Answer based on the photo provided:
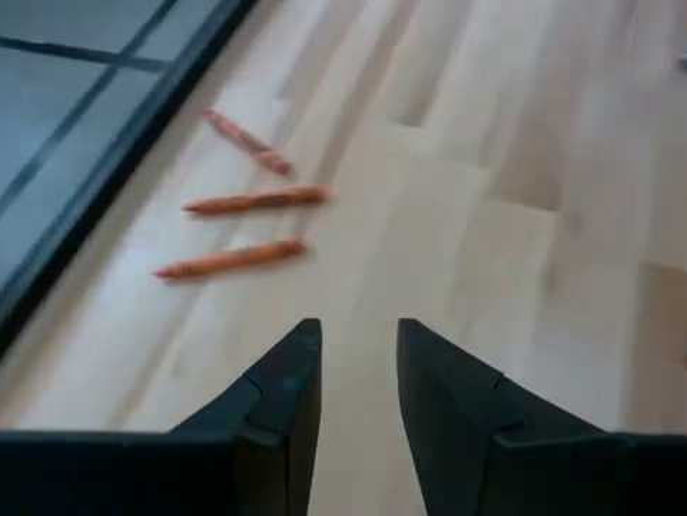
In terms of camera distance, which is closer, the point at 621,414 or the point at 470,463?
the point at 470,463

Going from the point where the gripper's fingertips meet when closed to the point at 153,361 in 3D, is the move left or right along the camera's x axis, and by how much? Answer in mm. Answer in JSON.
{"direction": "left", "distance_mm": 111}

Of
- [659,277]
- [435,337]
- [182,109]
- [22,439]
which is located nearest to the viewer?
[22,439]

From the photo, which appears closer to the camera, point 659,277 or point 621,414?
point 621,414

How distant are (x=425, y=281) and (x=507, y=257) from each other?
0.152 feet

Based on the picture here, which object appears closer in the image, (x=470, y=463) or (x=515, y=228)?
(x=470, y=463)

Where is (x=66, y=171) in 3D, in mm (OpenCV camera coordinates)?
(-1013, -317, 1639)

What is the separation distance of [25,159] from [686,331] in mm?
2063

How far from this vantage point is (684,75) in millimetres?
302

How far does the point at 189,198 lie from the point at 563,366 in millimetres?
243

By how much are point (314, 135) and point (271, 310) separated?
5.17 inches

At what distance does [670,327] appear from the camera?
227mm

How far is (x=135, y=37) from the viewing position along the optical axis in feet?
6.491

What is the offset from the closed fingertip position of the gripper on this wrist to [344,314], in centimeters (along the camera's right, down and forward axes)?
(-0.5, 1.1, 14.3)

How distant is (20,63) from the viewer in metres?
2.026

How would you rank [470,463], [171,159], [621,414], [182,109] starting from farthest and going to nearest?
1. [182,109]
2. [171,159]
3. [621,414]
4. [470,463]

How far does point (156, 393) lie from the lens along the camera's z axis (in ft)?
0.801

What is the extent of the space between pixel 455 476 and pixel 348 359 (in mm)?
170

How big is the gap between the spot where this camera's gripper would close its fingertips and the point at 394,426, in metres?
0.128

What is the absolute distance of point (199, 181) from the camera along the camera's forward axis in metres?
0.316

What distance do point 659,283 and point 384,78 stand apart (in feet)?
0.716

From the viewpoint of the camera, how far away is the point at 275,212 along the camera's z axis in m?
0.294

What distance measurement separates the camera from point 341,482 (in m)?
0.212

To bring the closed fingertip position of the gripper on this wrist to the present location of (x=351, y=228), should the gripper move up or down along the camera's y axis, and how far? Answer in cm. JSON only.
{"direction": "up", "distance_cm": 3.8}

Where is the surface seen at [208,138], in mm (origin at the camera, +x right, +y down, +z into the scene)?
(-99, -88, 335)

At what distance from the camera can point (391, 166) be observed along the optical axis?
0.980 ft

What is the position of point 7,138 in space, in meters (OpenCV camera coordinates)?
(-1.344, -0.479, 1.779)
